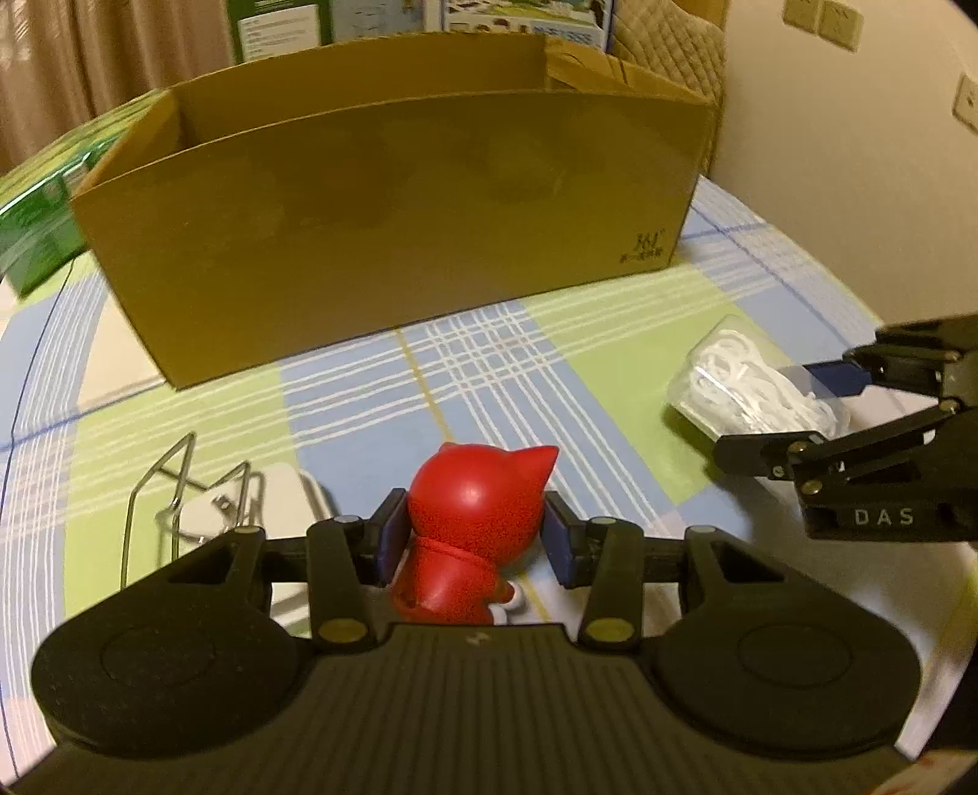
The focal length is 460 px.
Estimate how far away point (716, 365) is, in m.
0.189
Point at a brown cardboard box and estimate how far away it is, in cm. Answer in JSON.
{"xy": [307, 200], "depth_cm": 17.1}
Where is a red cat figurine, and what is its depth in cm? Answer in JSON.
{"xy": [474, 498], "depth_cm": 12.9}
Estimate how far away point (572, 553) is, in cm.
10.3
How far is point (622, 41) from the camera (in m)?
0.543
